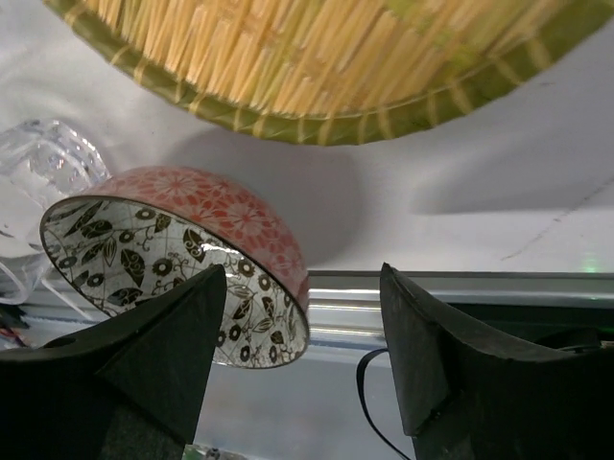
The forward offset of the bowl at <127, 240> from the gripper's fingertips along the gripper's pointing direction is 3.2 centimeters.
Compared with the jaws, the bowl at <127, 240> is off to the left.
